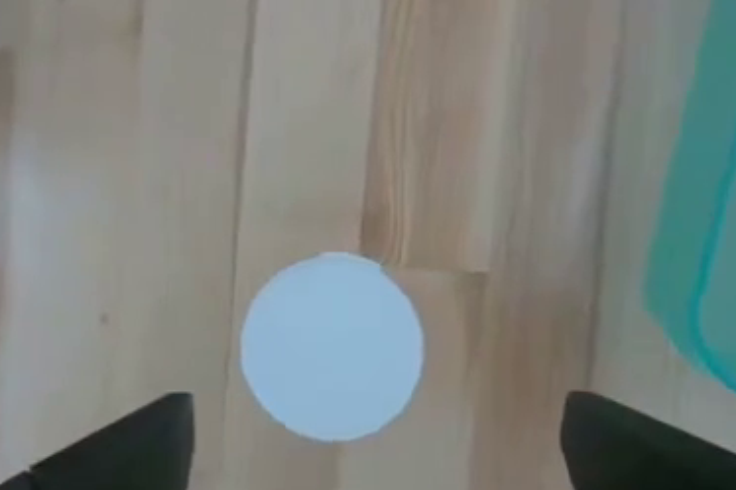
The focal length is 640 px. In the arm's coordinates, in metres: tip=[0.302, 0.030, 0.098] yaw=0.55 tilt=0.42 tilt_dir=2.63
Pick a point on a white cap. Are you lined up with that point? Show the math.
White cap: at (333, 345)
Where the gripper would land: (402, 381)
Offset right in the picture ≈ -0.017 m
Offset up in the picture ≈ 0.009 m
Picture right, in the arm's axes = (cos(yaw), sin(yaw)) = (cos(0.55), sin(0.55)) = (0.853, 0.523)
Picture up, in the arm's axes = (-sin(yaw), cos(yaw)) = (-0.523, 0.853)
Move = offset right · picture right + offset up · picture up = -0.017 · (0.853, 0.523) + 0.009 · (-0.523, 0.853) = (-0.019, -0.001) m
Goal = tip + move = (0.302, 0.030) + (-0.019, -0.001) = (0.283, 0.029) m
Length of the move = √((-0.019)² + (-0.001)²) = 0.019 m
Lined up (within 0.02 m)? 0.019 < 0.02, so yes
